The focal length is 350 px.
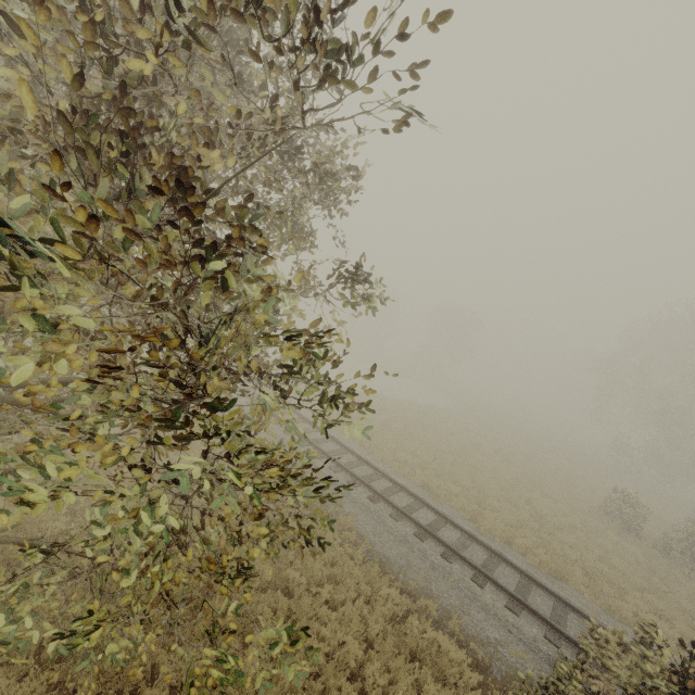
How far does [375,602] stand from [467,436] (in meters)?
19.4

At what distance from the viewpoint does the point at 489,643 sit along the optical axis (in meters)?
8.36

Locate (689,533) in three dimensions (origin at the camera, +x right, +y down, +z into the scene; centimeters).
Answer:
(1626, 887, 1655)

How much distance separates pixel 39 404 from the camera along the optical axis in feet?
6.25

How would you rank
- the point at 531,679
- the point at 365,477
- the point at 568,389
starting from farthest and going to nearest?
the point at 568,389
the point at 365,477
the point at 531,679

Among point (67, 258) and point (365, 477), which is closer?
point (67, 258)

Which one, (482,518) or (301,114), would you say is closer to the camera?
(301,114)

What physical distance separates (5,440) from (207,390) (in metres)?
1.24

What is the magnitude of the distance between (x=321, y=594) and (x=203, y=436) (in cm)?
803

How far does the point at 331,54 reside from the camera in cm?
198

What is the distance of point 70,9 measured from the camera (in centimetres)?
482

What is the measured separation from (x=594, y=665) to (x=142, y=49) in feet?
46.1

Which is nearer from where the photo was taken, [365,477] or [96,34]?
[96,34]

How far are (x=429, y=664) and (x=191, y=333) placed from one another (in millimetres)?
9043

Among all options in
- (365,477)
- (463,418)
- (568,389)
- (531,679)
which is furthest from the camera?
(568,389)

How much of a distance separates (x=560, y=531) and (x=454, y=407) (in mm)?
21791

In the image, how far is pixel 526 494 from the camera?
18516 mm

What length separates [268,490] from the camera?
2969mm

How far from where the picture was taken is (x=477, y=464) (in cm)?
2070

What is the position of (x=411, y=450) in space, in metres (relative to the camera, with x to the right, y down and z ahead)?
(3.54, 5.71, 19.34)

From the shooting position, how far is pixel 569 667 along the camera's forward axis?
6.28 meters
